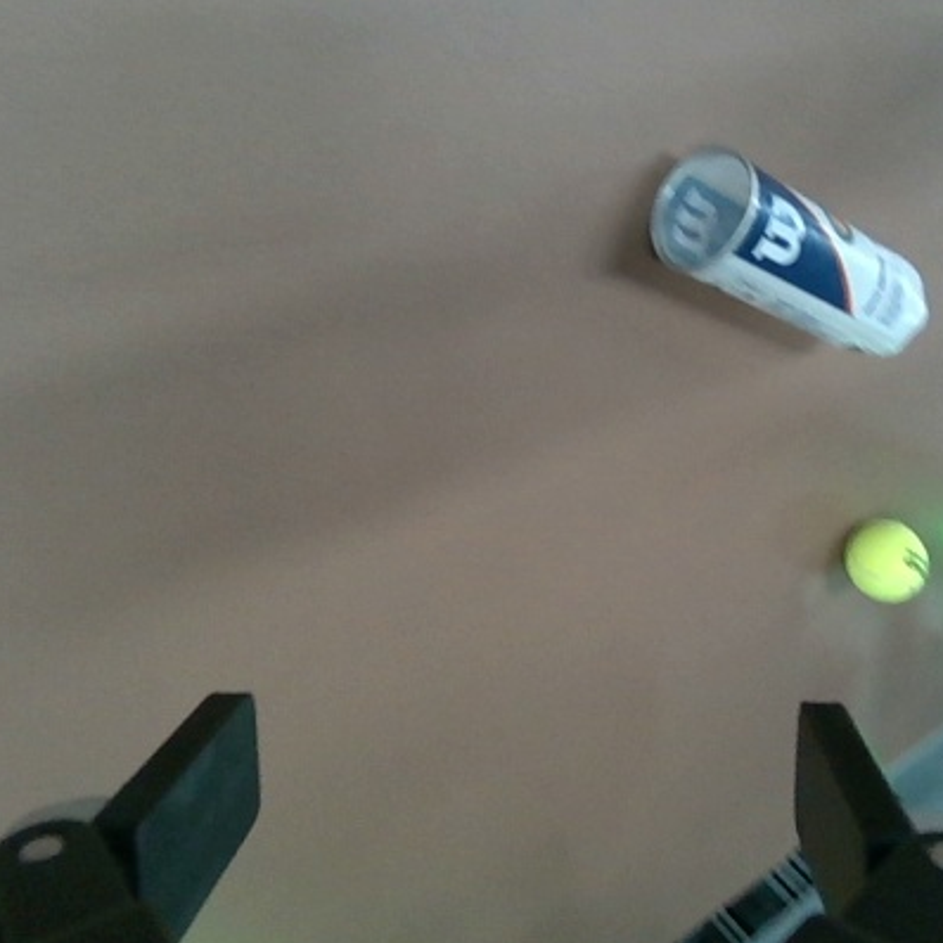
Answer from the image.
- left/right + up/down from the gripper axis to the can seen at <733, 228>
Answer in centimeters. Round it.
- Right: 9 centimeters, up: 13 centimeters
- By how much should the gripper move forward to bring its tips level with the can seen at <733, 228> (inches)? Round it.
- 15 inches
